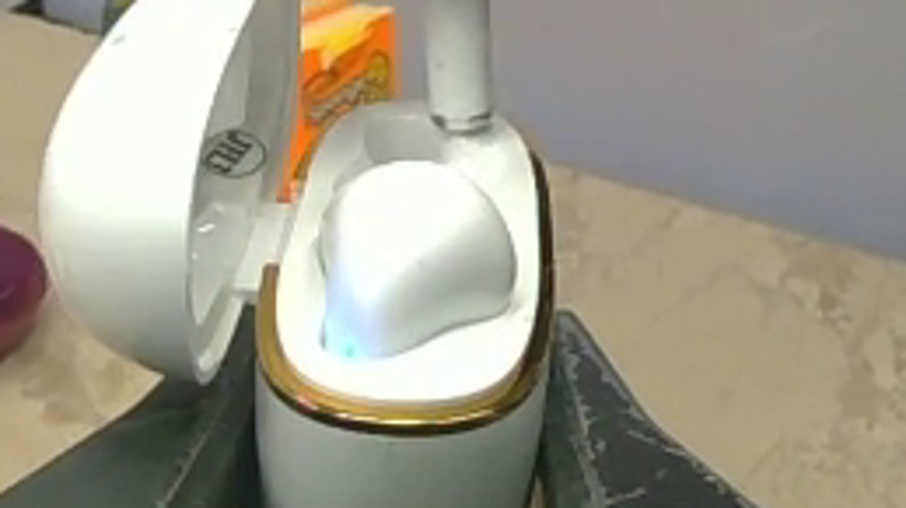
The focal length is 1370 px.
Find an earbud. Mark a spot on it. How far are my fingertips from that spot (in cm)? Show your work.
Where the fingertips would meet: at (411, 341), depth ≈ 14.8 cm
Earbud: at (414, 243), depth ≈ 10.0 cm
Forward = object depth - fingertip depth = 10.0 - 14.8 = -4.8 cm
Right of the fingertips ≈ 0.3 cm
Down from the fingertips ≈ -1.5 cm
Total distance = sqrt(forward^2 + right^2 + down^2) = sqrt((-4.8)^2 + 0.3^2 + (-1.5)^2) = 5.0 cm
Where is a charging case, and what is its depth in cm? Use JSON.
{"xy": [400, 457], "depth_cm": 9.5}
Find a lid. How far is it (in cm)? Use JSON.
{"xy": [173, 131], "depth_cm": 9.8}
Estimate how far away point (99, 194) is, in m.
0.095
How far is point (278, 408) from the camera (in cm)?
9.9
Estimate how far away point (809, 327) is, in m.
0.651
